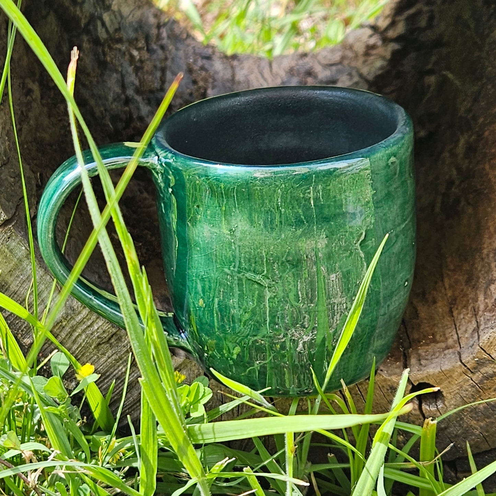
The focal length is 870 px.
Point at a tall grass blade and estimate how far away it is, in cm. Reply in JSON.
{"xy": [278, 426], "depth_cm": 22.9}
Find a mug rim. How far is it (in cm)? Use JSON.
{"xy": [308, 164], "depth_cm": 26.7}
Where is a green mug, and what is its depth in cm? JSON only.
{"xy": [273, 229], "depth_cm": 27.4}
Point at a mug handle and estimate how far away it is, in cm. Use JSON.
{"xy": [55, 253], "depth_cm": 29.4}
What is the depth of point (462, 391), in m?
0.348
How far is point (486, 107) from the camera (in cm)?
33.6
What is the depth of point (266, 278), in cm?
28.1
